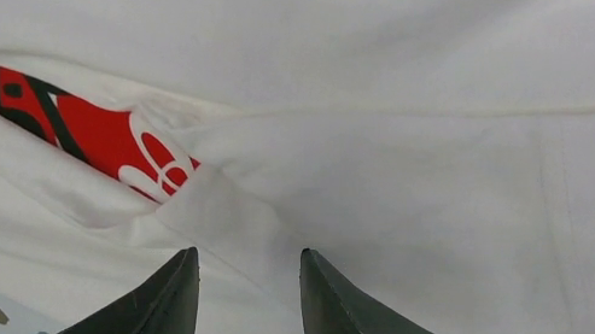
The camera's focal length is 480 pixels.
<question>In the left-right direction, how far is the logo at column 99, row 138 from the fingers?</question>
<answer>From here, 2.5 inches to the left.</answer>
<question>how far forward along the approach axis is the tee at column 400, row 88 relative to the finger tips</question>
<answer>Around 2.1 inches forward.</answer>
<question>How far in the gripper's pointing direction does the logo at column 99, row 138 lie beyond the fingertips?</question>
<answer>Still 2.6 inches.</answer>
<question>Can you confirm the jaws are lined up with the tee at column 400, row 88 to within 1 inch? Yes or no?</question>
<answer>no</answer>
